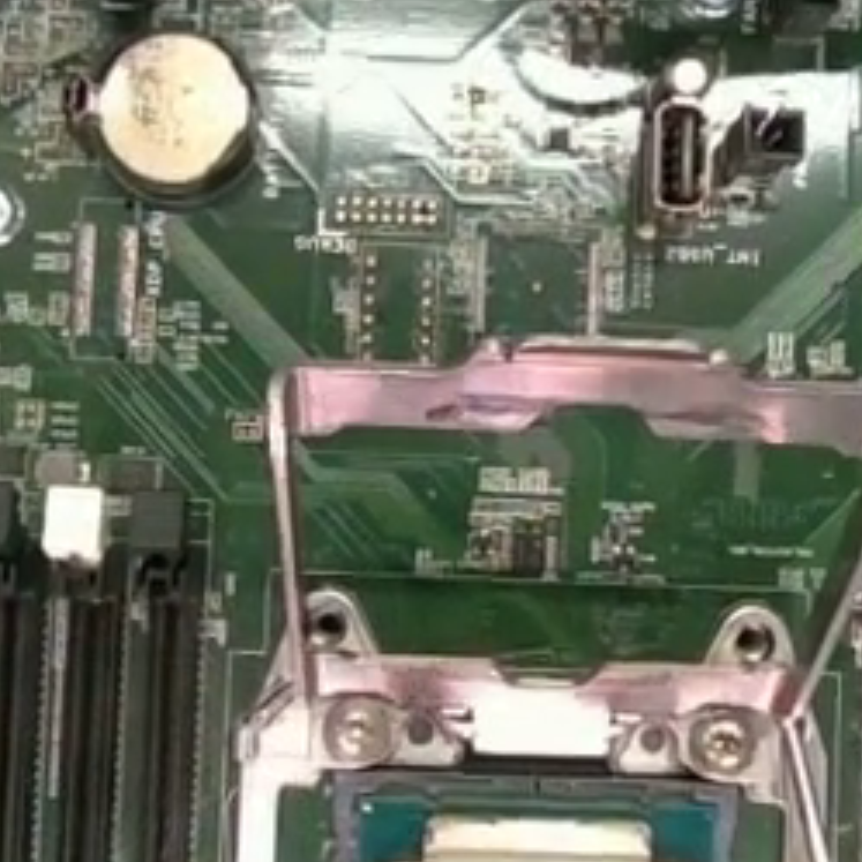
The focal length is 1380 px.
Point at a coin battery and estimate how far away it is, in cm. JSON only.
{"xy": [171, 115], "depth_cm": 17.7}
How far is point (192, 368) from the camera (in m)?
0.181
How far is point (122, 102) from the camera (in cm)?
17.7
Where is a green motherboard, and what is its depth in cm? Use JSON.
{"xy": [500, 115], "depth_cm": 18.4}
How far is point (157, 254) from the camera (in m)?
0.181
